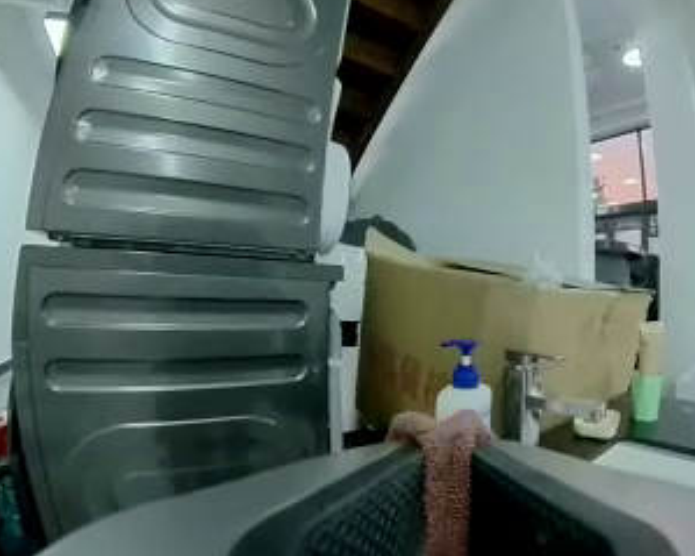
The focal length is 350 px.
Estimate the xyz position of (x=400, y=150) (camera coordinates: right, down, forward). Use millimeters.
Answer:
(294, -758, 1988)

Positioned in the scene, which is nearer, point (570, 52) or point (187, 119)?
point (187, 119)

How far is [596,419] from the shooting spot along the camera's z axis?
1.147 feet

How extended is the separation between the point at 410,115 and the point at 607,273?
1.40m

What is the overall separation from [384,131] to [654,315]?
6.433 ft

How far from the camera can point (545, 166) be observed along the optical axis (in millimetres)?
1058

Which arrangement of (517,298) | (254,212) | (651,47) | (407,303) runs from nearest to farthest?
(517,298) → (254,212) → (407,303) → (651,47)

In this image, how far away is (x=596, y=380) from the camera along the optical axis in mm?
592

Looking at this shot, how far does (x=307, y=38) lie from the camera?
0.62m

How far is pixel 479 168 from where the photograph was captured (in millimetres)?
1366

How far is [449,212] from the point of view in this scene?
153.5 cm

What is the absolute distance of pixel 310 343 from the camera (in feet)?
2.08

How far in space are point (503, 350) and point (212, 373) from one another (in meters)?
0.47

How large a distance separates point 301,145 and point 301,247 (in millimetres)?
184

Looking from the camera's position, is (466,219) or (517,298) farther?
(466,219)

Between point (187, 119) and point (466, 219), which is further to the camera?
point (466, 219)

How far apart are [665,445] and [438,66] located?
194.4 centimetres

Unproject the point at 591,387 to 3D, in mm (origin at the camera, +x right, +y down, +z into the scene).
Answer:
(484, 235, 588)

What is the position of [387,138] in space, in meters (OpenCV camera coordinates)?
(0.227, -0.898, 2.161)

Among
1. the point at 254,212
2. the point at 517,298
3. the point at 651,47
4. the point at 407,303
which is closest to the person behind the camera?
the point at 517,298

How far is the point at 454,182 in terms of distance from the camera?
151.6 cm

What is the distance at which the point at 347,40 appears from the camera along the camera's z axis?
161.8 cm

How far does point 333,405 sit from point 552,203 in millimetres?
944
